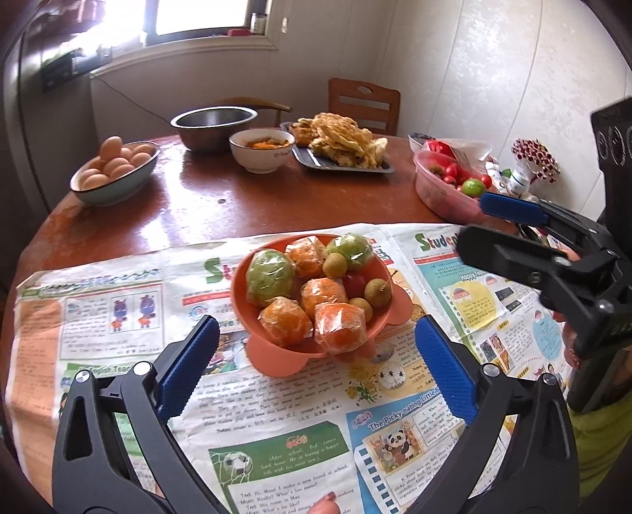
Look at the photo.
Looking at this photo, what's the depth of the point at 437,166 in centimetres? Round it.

46 centimeters

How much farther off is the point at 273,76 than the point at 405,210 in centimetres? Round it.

56 centimeters

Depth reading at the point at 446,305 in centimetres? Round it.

26 centimeters

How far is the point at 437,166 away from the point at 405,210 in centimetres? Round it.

17 centimeters

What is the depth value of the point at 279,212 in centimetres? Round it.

33 centimeters

